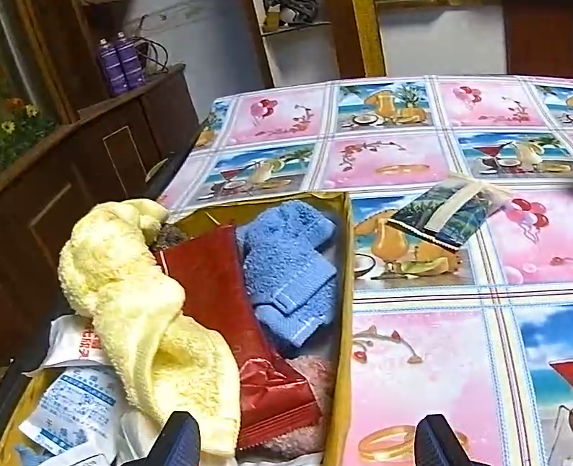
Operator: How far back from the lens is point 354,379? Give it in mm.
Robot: 233 millimeters
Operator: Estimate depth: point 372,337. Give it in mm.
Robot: 257 millimeters
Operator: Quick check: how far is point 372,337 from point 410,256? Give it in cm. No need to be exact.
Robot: 8 centimeters
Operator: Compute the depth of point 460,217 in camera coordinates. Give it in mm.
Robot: 320 millimeters
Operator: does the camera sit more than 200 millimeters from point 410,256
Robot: yes
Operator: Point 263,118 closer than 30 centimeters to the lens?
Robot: no
